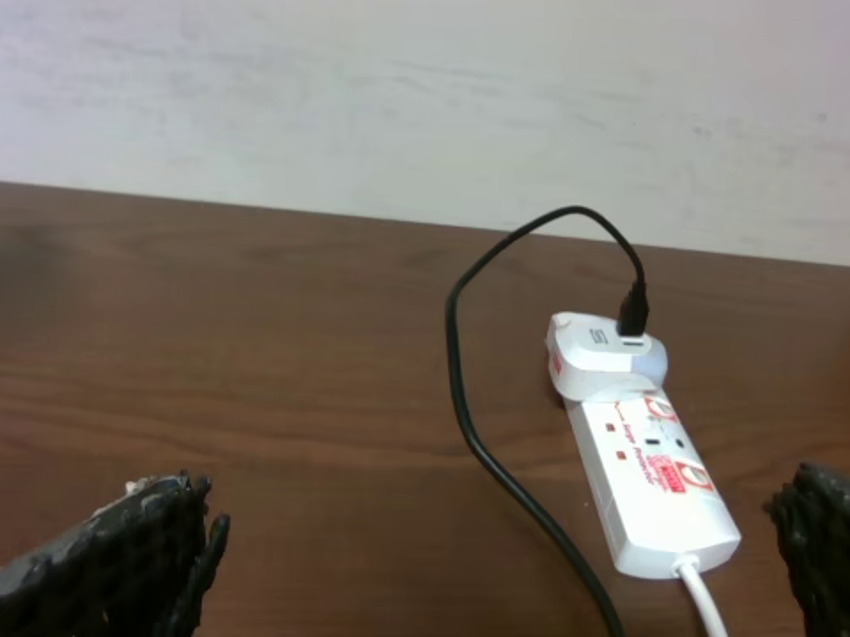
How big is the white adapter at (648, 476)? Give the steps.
Actual size ≈ 15.8 cm
Endpoints: (582, 315), (692, 584)
Size in pixels = √((692 − 582)² + (584 − 315)²) = 291 px
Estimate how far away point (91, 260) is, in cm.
45.8
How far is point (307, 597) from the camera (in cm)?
24.3
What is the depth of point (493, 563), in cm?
26.9
